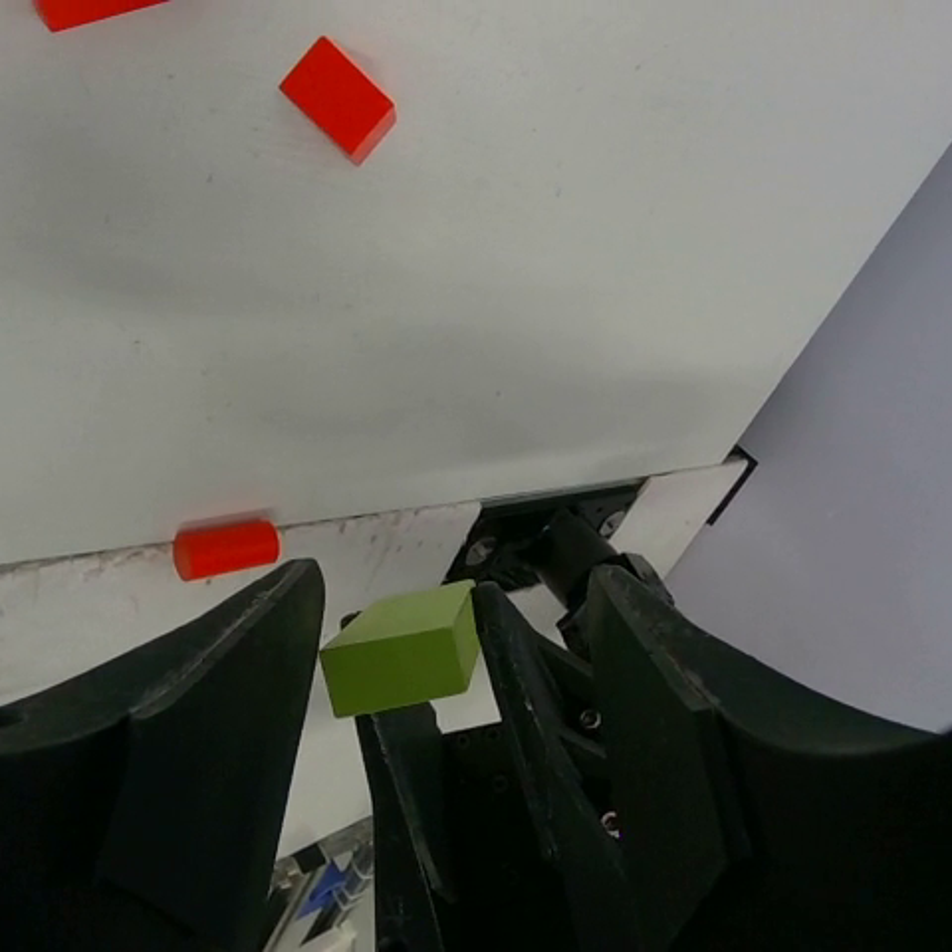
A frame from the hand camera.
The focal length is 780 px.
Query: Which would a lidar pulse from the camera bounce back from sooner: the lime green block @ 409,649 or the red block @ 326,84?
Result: the lime green block
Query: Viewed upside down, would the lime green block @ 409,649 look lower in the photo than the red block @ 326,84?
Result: no
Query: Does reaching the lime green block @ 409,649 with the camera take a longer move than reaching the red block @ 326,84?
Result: no
